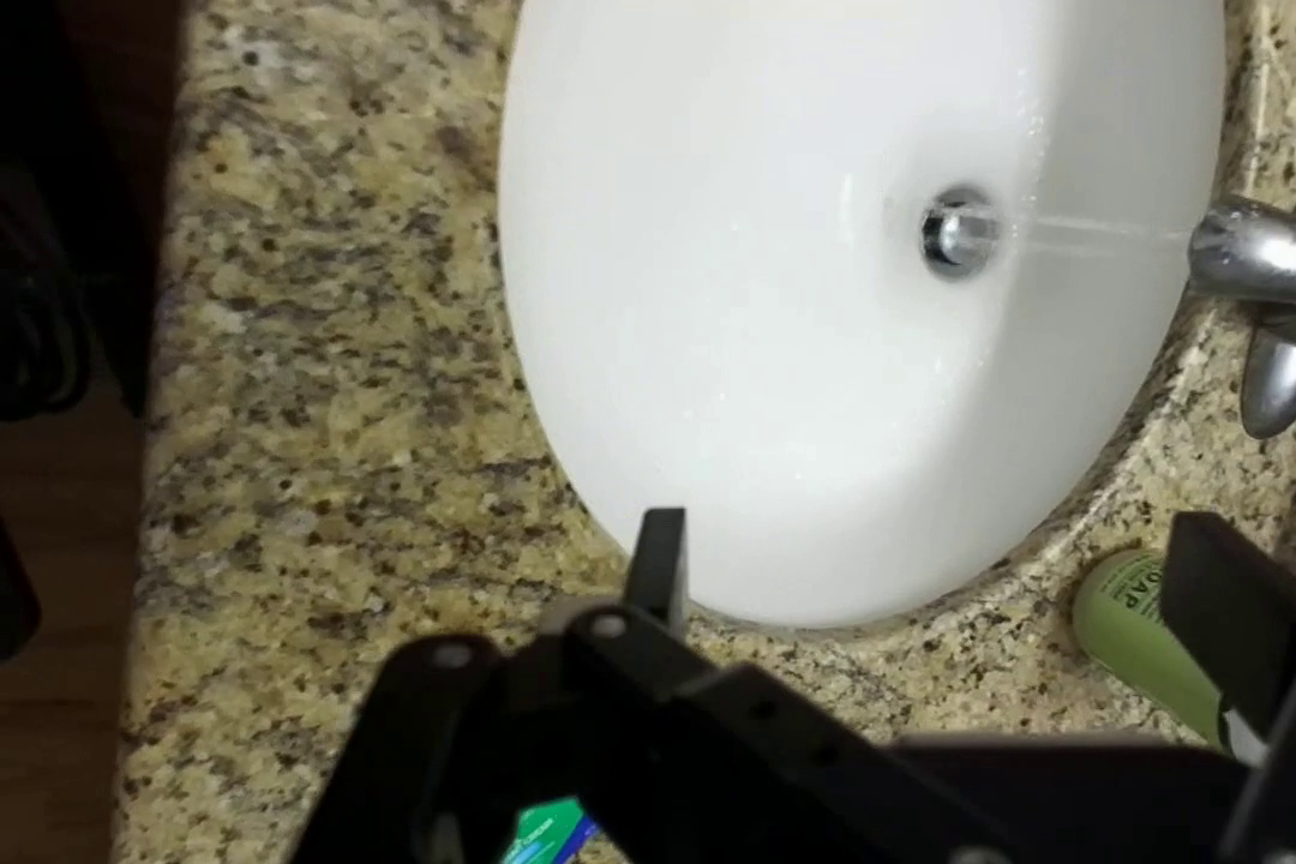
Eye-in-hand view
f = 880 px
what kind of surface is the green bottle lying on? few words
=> speckled granite countertop
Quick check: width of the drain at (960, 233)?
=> 56 mm
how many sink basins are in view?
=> just one
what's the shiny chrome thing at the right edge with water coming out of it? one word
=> faucet
